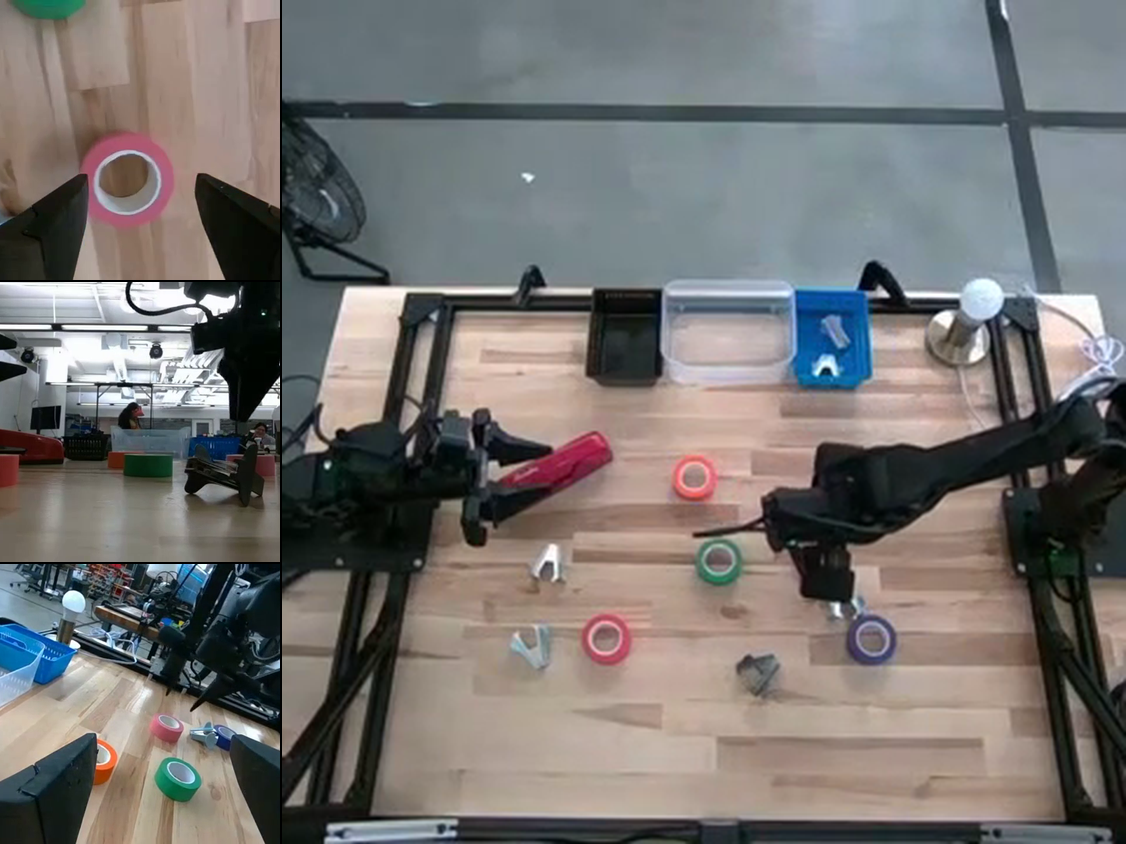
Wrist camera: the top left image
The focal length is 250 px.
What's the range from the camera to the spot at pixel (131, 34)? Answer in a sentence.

I'd estimate 17.2 cm.

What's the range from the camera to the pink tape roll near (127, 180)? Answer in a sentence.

I'd estimate 18.7 cm.

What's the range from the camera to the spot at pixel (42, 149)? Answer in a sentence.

I'd estimate 17.1 cm.

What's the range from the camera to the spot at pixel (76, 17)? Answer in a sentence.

I'd estimate 16.2 cm.

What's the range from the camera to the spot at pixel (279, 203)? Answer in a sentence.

I'd estimate 22.0 cm.

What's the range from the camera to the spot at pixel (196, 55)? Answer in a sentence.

I'd estimate 18.4 cm.

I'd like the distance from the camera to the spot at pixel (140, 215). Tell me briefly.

Estimated at 16.6 cm.

